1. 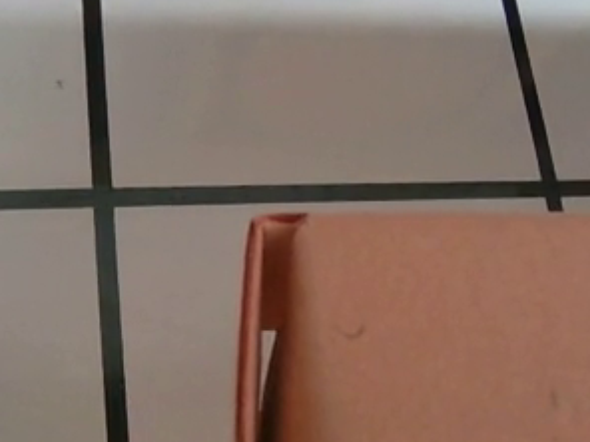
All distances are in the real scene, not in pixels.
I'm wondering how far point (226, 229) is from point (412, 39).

~66 millimeters

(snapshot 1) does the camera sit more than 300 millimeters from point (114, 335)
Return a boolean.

false

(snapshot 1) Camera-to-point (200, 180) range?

~160 millimeters

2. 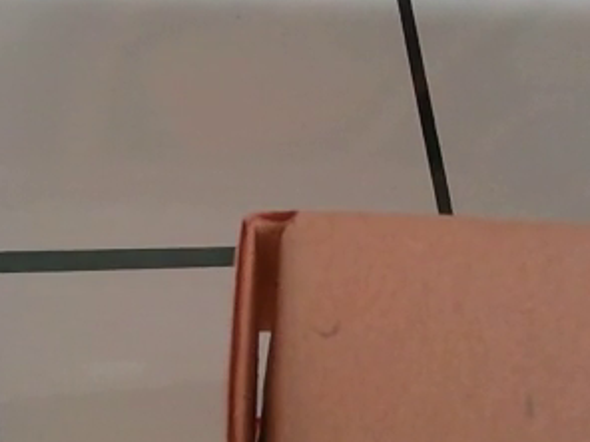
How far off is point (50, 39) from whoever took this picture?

~154 millimeters

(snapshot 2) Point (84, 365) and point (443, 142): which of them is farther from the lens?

point (443, 142)

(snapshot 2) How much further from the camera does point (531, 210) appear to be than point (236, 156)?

~27 millimeters

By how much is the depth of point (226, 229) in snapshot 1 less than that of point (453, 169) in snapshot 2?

26 millimeters

